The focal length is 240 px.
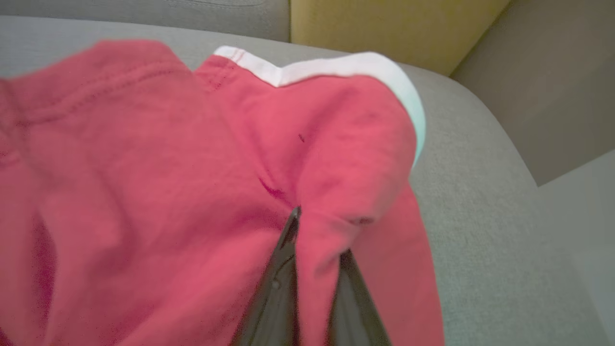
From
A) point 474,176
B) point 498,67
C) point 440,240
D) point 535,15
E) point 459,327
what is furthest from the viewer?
point 498,67

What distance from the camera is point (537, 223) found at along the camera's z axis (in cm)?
20.6

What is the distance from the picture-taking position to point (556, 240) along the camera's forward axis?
0.654 feet

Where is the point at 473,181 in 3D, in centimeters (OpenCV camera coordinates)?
(15.6, -1.0, 22.2)

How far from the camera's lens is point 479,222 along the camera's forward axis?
196 mm

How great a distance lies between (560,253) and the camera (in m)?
0.192

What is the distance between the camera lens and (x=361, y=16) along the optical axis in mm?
329

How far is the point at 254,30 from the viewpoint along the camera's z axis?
369 mm

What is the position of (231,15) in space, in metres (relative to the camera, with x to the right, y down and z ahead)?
(-0.118, -0.274, 0.359)

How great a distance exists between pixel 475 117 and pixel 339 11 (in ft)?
0.783

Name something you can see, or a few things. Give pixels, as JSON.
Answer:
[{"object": "garment", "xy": [192, 168]}]

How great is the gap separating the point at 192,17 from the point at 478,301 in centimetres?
48.0

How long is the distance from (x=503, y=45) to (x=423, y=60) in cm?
13.2

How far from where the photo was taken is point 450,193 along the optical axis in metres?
0.207

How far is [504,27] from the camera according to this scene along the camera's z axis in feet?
1.163

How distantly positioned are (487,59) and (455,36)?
8.8 cm

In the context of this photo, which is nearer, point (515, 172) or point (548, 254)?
point (548, 254)

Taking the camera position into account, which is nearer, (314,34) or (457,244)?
(457,244)
